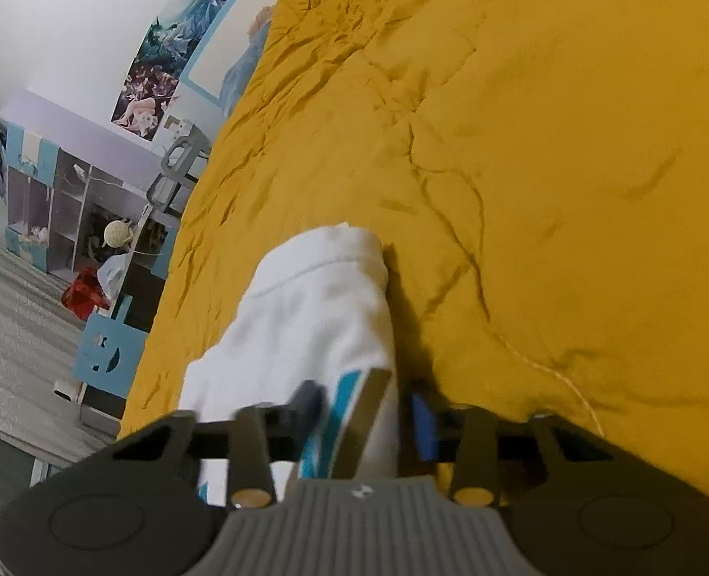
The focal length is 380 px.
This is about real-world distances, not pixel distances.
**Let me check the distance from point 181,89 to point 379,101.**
approx. 1.60 m

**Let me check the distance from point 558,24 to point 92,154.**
approx. 2.06 m

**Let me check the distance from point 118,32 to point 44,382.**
approx. 2.14 m

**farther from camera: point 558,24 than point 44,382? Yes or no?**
no

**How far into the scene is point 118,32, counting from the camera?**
approx. 1.17 m

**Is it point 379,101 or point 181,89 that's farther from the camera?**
point 181,89

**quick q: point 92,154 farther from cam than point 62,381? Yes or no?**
no

